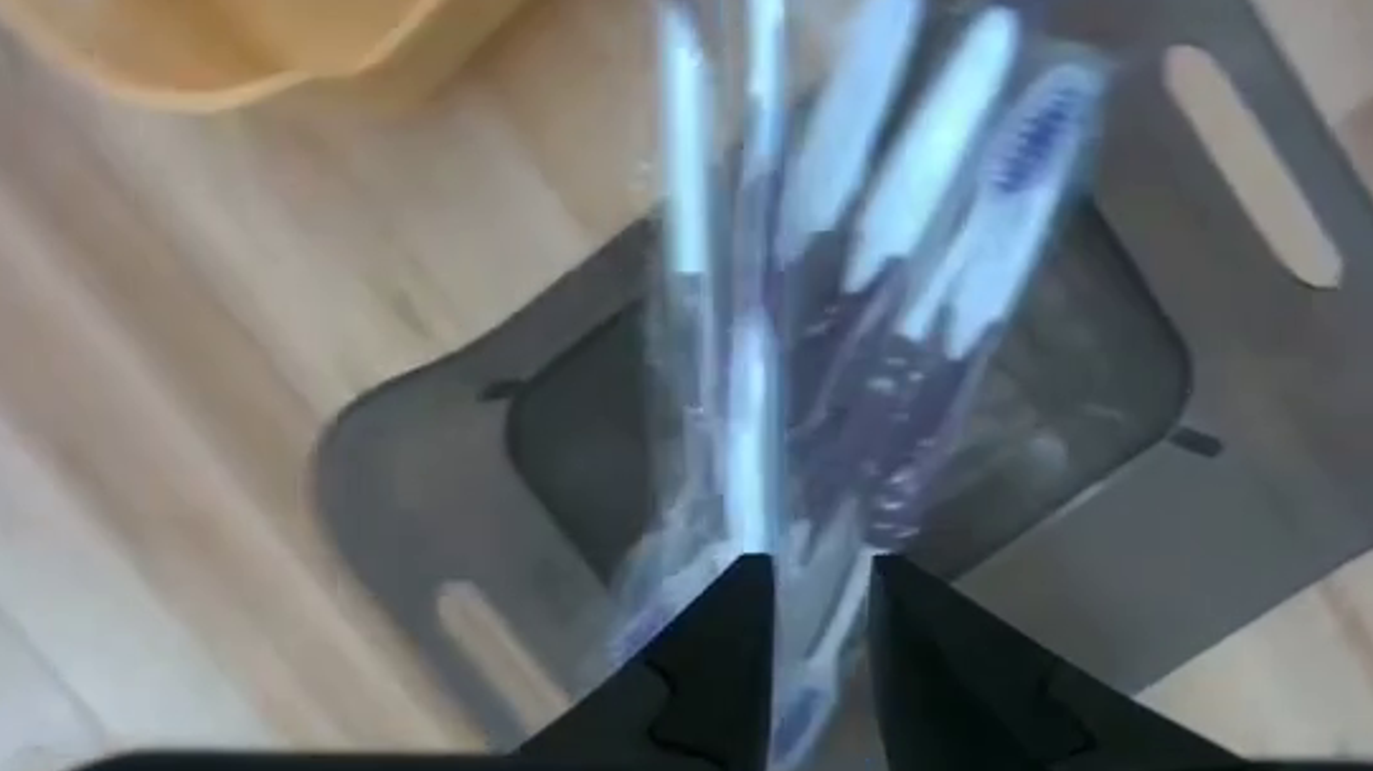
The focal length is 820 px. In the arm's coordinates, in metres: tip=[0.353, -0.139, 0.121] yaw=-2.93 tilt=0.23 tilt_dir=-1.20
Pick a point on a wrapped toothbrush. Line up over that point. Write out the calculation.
Wrapped toothbrush: at (704, 290)
Going straight down, the gripper lands at: (807, 492)
Error right in the picture ≈ -0.022 m
Error up in the picture ≈ 0.042 m
Picture right, in the arm's axes = (cos(yaw), sin(yaw)) = (cos(-2.93), sin(-2.93)) = (-0.978, -0.210)
Picture up, in the arm's axes = (-sin(yaw), cos(yaw)) = (0.210, -0.978)
Move = error right × picture right + error up × picture up = -0.022 × (-0.978, -0.210) + 0.042 × (0.210, -0.978) = (0.030, -0.036) m
Goal = tip + move = (0.353, -0.139) + (0.030, -0.036) = (0.383, -0.175) m
Distance to move = √(0.030² + (-0.036)²) = 0.047 m
Lined up already (within 0.02 m)? 0.047 ≥ 0.02, so no
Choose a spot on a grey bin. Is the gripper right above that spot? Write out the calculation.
Grey bin: at (1305, 422)
Going straight down, the gripper lands at: (807, 492)
Error right in the picture ≈ 0.134 m
Error up in the picture ≈ 0.011 m
Picture right, in the arm's axes = (cos(yaw), sin(yaw)) = (cos(-2.93), sin(-2.93)) = (-0.978, -0.210)
Picture up, in the arm's axes = (-sin(yaw), cos(yaw)) = (0.210, -0.978)
Move = error right × picture right + error up × picture up = 0.134 × (-0.978, -0.210) + 0.011 × (0.210, -0.978) = (-0.129, -0.039) m
Goal = tip + move = (0.353, -0.139) + (-0.129, -0.039) = (0.224, -0.178) m
Distance to move = √((-0.129)² + (-0.039)²) = 0.135 m
Lined up (within 0.02 m)? 0.135 ≥ 0.02, so no
